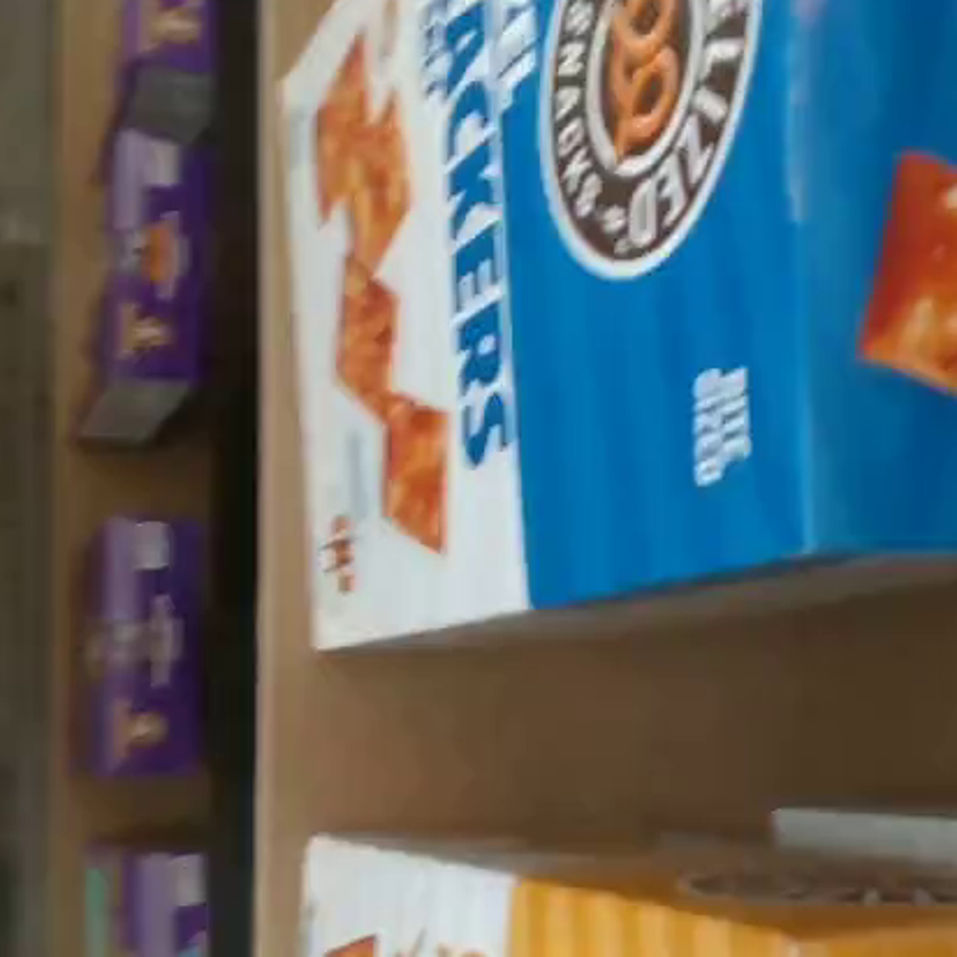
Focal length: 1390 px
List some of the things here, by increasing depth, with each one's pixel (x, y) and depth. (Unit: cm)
purple box: [144, 587]; 75.1 cm
purple box: [151, 311]; 77.2 cm

